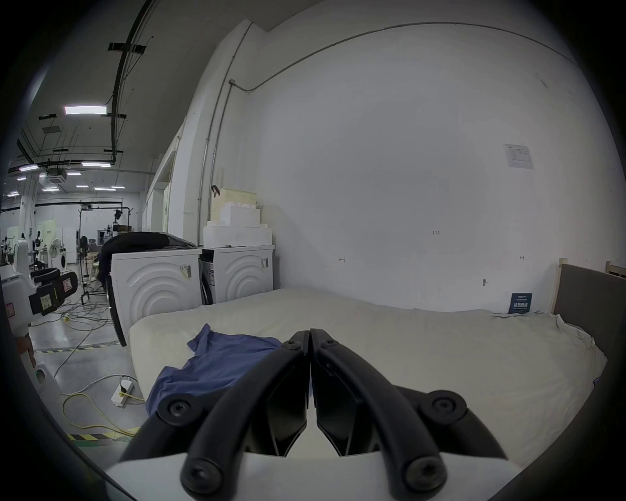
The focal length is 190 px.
* **the spot at (266, 134) depth from viewpoint:** 5.9 feet
* **the spot at (303, 316) vs the spot at (173, 156) closest:** The spot at (303, 316)
* **more remote of the spot at (459, 337) and the spot at (361, 237):** The spot at (361, 237)
* **the spot at (341, 153) observed depth:** 4.2 feet
* **sensor-to-spot at (432, 155) distance:** 3.0 feet
